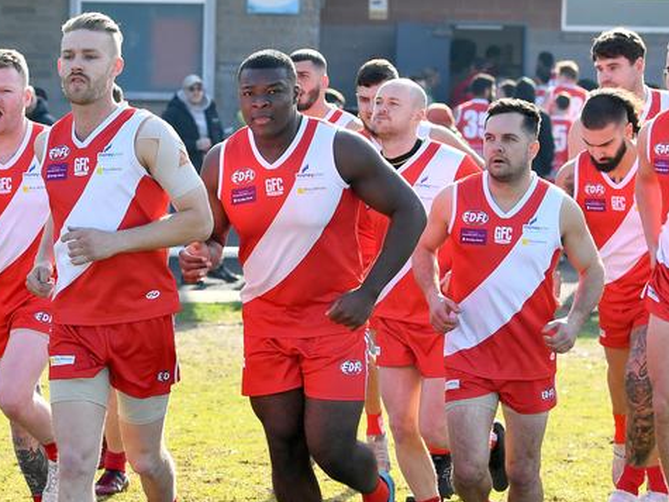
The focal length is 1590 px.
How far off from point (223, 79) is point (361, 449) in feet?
59.2

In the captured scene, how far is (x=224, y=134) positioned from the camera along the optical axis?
73.0ft

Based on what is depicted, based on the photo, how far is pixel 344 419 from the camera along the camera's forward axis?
665 centimetres

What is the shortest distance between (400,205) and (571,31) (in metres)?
20.5

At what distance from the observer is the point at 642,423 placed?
8399 millimetres

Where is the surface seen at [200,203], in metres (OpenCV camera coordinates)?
(-0.55, -0.19, 6.52)

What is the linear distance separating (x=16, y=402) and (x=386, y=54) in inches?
766

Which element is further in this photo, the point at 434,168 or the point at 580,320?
the point at 434,168

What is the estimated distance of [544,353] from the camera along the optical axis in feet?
23.3

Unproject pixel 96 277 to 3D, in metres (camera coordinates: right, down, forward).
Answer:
(-0.98, 0.11, 6.54)

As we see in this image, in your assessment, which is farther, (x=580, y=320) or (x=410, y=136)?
(x=410, y=136)

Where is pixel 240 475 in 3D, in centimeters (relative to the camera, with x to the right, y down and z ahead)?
(-57, 136, 958)

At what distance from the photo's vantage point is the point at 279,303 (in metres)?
6.75

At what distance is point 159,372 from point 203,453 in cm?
363

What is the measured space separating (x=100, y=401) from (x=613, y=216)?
3.19 metres

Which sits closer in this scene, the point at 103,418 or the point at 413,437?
the point at 103,418

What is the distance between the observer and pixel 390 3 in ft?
86.4

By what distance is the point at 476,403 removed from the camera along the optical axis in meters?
7.03

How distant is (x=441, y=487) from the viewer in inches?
348

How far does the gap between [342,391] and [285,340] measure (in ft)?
1.06

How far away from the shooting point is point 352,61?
26.3 meters
